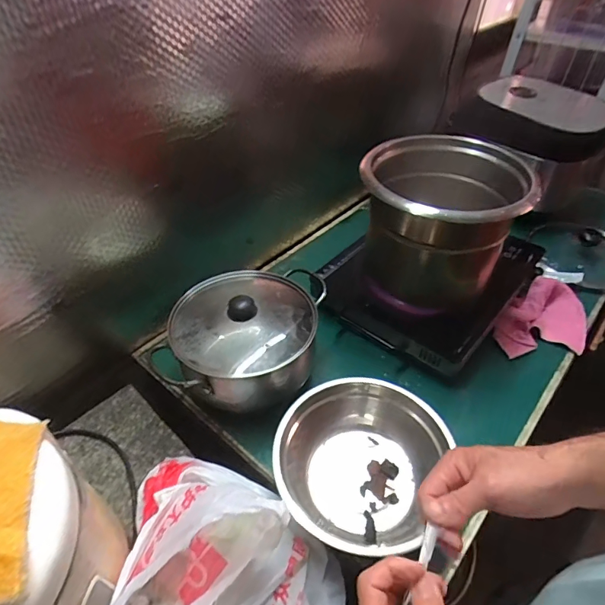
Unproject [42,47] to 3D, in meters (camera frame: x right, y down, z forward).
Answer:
(-0.283, -0.277, 0.467)

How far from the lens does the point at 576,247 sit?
995mm

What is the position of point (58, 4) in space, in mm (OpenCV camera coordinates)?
(-261, -318, 459)

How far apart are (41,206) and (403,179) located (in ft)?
2.01

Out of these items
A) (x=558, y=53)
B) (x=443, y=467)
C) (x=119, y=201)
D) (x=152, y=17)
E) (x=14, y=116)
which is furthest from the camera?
(x=558, y=53)

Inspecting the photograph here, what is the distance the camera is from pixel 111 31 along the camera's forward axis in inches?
20.19

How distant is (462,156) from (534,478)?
2.024 ft

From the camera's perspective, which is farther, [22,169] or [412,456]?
[412,456]

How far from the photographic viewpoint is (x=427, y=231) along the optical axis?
617mm

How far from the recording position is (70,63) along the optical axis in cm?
49.9

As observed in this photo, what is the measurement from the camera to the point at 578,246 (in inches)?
39.18

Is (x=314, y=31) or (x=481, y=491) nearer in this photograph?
(x=481, y=491)

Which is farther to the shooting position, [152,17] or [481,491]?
[152,17]

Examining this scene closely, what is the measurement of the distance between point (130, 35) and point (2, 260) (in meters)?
0.32

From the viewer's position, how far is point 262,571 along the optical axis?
1.632 ft

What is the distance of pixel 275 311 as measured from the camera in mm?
651

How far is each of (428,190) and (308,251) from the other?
310 millimetres

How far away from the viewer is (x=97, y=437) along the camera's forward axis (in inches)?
26.25

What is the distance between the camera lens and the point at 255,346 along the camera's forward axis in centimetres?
62.4

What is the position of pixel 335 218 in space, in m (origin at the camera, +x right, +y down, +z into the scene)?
(0.089, -0.227, 1.160)

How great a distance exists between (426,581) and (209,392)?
0.36 meters

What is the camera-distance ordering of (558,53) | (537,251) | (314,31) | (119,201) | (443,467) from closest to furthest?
(443,467)
(119,201)
(314,31)
(537,251)
(558,53)

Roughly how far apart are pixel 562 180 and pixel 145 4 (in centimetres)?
98.3
